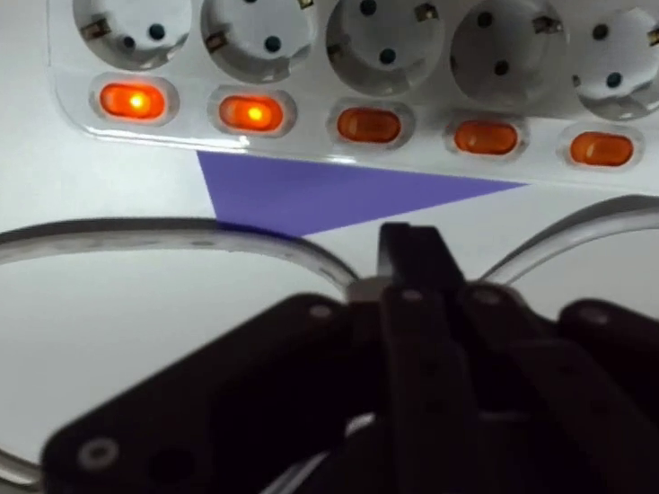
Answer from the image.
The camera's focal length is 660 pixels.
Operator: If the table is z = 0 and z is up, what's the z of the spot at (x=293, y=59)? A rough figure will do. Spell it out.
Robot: Three centimetres.
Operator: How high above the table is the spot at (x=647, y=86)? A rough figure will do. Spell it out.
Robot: Three centimetres.
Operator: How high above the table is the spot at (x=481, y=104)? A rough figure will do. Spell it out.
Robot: Four centimetres.
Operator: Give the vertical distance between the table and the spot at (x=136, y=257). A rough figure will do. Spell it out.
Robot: Zero centimetres.
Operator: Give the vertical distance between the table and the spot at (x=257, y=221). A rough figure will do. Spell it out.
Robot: Zero centimetres.
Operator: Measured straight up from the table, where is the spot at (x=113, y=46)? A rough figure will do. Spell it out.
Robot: Three centimetres.
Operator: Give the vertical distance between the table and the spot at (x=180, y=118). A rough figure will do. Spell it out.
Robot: Four centimetres.
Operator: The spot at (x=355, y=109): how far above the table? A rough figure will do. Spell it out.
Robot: Four centimetres.
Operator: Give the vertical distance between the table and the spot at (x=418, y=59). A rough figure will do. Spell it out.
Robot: Three centimetres.
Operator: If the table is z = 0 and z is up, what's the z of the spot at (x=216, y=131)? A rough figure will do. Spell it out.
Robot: Four centimetres.
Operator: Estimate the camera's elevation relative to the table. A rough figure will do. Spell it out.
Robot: Twenty-seven centimetres.
